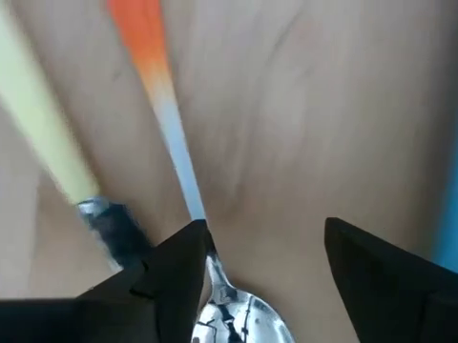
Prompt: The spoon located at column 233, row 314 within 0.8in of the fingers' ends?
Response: no

